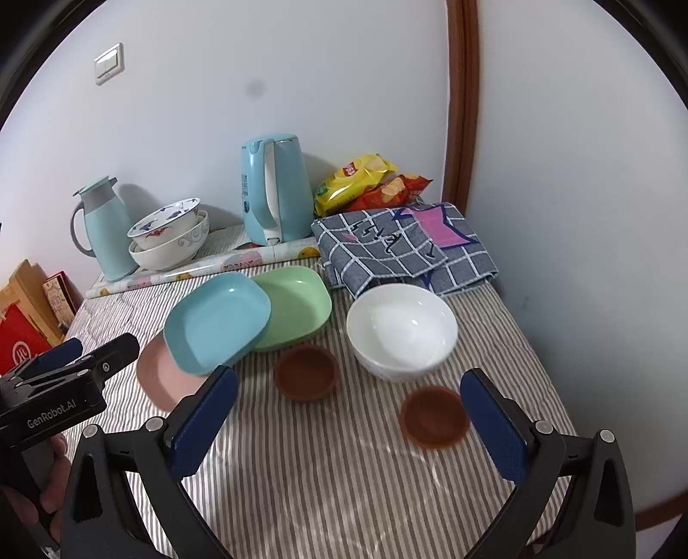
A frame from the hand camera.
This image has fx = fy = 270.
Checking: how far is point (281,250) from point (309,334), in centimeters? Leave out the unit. 19.4
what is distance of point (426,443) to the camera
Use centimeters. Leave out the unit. 21.5
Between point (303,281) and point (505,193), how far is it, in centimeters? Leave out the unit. 44.8
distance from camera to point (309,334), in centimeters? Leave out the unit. 31.4
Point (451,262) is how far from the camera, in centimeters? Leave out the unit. 40.3
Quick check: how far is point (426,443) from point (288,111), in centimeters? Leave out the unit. 61.7
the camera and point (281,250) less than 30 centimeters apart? no
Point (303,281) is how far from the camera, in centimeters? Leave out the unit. 40.4
